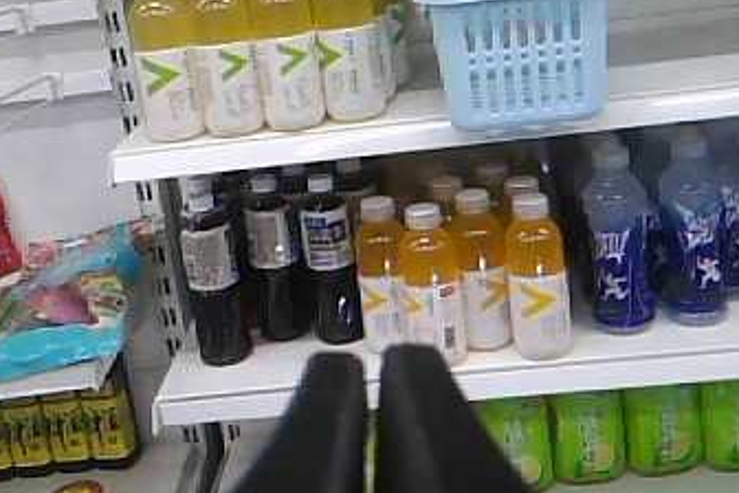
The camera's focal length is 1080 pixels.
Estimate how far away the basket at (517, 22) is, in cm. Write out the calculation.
Real span ≈ 16.4 cm
Endpoints: (431, 32), (606, 13)
Span in pixels = √((606 − 431)² + (32 − 13)²) = 176 px
Depth = focal length × real span / span in pixels = 1080 × 16.4 / 176 = 100.6 cm
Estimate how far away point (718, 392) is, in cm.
136.2
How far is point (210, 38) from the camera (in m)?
1.13
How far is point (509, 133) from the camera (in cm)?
109.7
